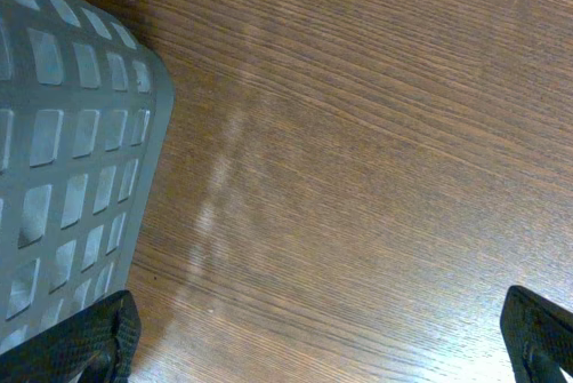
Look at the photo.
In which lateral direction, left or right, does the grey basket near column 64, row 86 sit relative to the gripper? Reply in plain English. It's left for the grey basket.
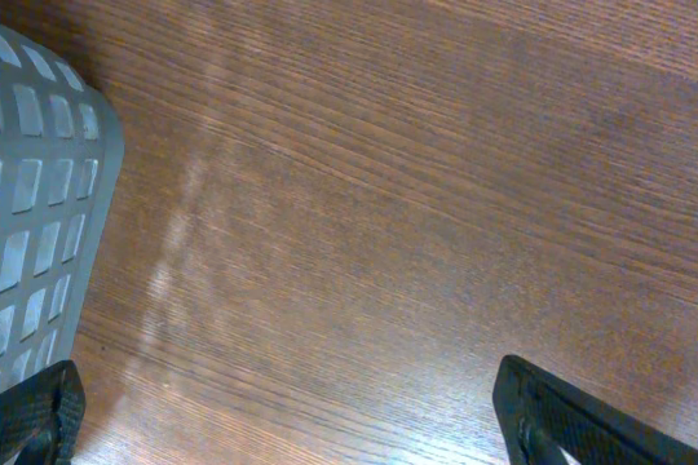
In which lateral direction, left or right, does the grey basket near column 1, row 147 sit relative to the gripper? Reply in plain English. It's left for the grey basket.
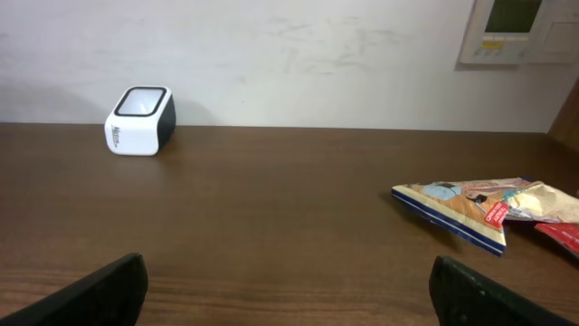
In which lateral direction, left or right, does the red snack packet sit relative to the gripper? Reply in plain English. It's right for the red snack packet.
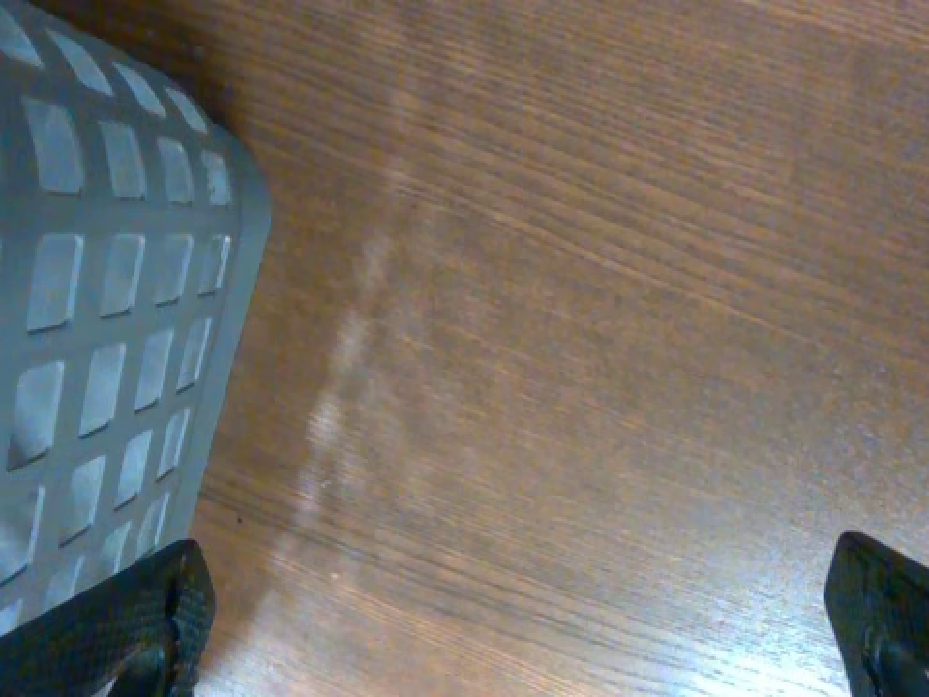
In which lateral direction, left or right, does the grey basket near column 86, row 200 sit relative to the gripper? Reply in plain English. It's left for the grey basket.
